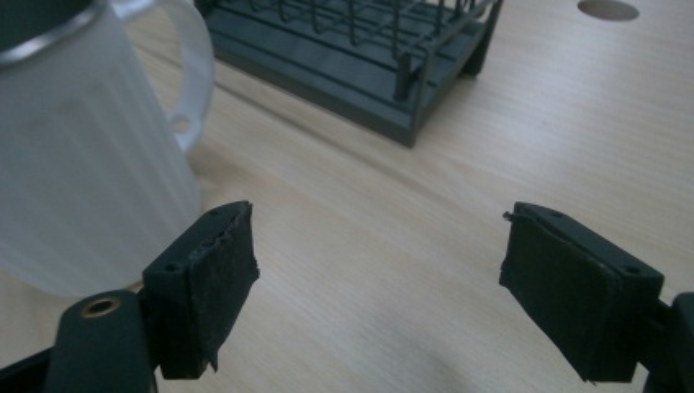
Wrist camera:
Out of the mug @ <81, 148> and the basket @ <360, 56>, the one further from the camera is the basket.
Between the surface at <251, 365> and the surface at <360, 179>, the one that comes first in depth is the surface at <251, 365>.
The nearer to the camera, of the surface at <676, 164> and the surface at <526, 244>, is the surface at <526, 244>.
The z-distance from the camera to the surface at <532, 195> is 187mm.
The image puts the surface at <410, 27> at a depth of 228mm.
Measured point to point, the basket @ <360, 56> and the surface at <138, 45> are 208mm apart.
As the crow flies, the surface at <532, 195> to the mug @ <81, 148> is 199mm.
